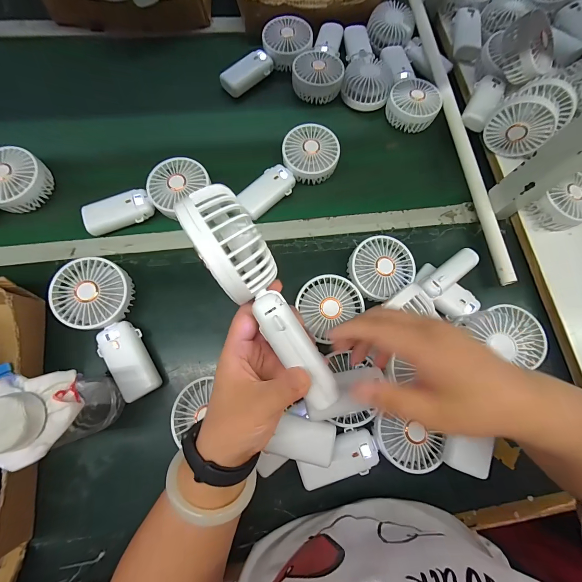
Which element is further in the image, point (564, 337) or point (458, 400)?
point (564, 337)

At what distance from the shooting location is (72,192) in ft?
1.516

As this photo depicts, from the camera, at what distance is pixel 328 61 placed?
0.489 metres

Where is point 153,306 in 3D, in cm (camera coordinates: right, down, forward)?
(-18.9, 2.1, 40.0)

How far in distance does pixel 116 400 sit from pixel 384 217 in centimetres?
45.2

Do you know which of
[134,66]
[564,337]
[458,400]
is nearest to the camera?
[458,400]

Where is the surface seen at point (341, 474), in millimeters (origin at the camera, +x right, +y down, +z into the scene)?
(59, 212, 336)

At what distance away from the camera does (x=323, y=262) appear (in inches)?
16.76

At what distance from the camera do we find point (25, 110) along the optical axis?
44.7cm

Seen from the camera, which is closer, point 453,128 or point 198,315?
point 198,315

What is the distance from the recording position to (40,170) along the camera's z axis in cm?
41.4

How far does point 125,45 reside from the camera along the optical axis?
472 mm

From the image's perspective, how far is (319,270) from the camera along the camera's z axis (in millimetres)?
417

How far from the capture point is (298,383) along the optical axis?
197 mm

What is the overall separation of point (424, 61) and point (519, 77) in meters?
0.161

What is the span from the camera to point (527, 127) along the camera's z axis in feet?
1.382

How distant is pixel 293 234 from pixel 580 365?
0.430 meters

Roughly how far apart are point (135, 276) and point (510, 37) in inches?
25.37

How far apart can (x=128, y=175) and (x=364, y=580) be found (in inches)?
23.41

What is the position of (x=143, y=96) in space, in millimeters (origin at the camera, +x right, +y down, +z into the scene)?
(-248, -326, 488)

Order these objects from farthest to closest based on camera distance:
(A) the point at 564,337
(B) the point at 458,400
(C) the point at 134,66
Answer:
(C) the point at 134,66, (A) the point at 564,337, (B) the point at 458,400

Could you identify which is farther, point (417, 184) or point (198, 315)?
point (417, 184)

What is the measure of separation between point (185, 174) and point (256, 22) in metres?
0.335
